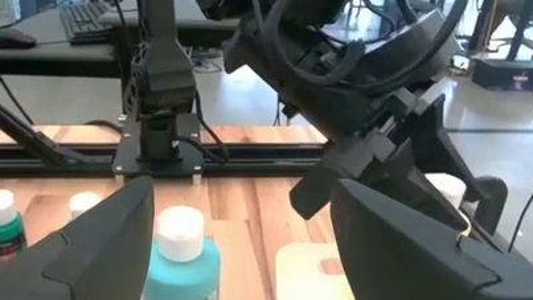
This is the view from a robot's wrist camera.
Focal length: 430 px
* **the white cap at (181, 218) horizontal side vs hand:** Left.
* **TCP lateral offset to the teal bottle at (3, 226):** 194 millimetres to the left.
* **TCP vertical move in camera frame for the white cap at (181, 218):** Down.
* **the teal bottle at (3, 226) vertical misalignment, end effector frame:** 146 millimetres down.
